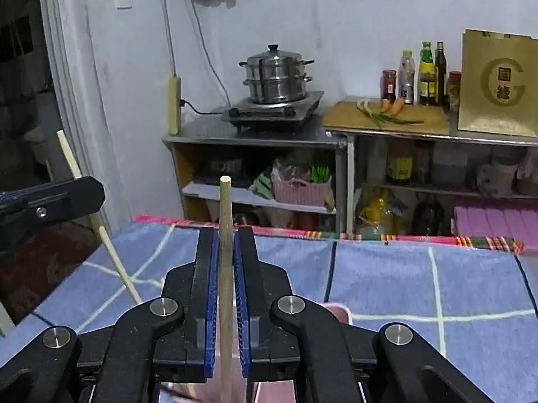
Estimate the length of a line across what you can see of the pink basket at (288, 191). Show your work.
Physical size: about 22.1 cm
Opposite edges: (274, 191), (332, 193)
Size in pixels = sqrt((332 - 274)^2 + (193 - 191)^2) = 58 px
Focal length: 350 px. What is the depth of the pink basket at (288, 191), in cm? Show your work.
Depth = focal length * physical size / size in pixels = 350 * 22.1 / 58 = 133.4 cm
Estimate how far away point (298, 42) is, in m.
1.519
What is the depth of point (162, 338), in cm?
7.1
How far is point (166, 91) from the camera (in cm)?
141.4
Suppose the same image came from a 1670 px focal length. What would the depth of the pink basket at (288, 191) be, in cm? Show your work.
Depth = focal length * physical size / size in pixels = 1670 * 22.1 / 58 = 636.3 cm
